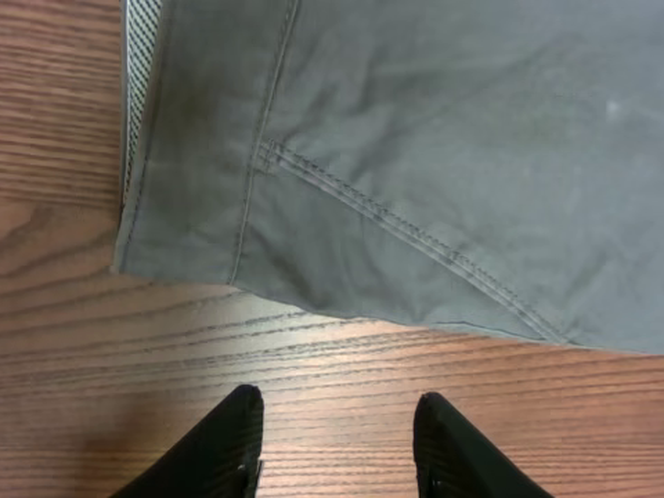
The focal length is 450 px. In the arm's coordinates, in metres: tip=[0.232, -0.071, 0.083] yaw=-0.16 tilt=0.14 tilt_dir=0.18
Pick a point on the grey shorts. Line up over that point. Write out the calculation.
Grey shorts: pixel (486, 166)
Spot straight below the gripper: (309, 247)
Gap right in the image: about 0.069 m
Gap up in the image: about 0.029 m
Image right, in the arm's axes = (cos(yaw), sin(yaw)) = (cos(-0.16), sin(-0.16)) = (0.987, -0.159)
Image up, in the arm's axes = (-sin(yaw), cos(yaw)) = (0.159, 0.987)
Move = gap right * image right + gap up * image up = 0.069 * (0.987, -0.159) + 0.029 * (0.159, 0.987) = (0.073, 0.018) m
Target = tip + move = (0.232, -0.071) + (0.073, 0.018) = (0.305, -0.053) m
Length of the move = sqrt(0.073^2 + 0.018^2) = 0.075 m
Already lined up (within 0.02 m)? 0.075 >= 0.02, so no
